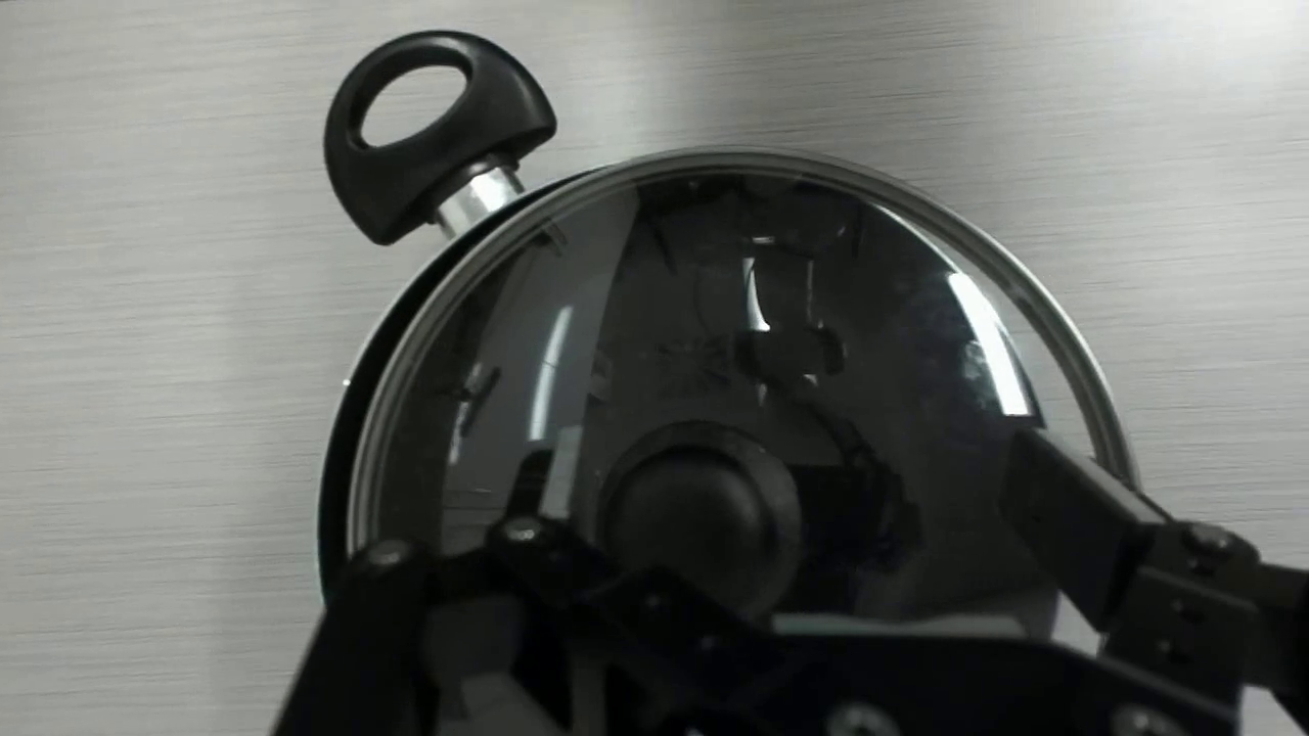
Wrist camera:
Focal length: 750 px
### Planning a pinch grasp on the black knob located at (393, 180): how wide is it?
Roughly 79 mm.

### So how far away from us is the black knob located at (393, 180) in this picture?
267 mm, roughly.

